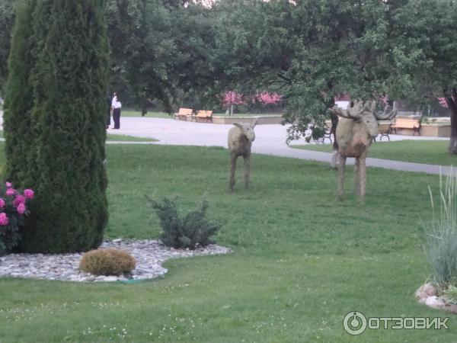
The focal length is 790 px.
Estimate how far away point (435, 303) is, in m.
7.559
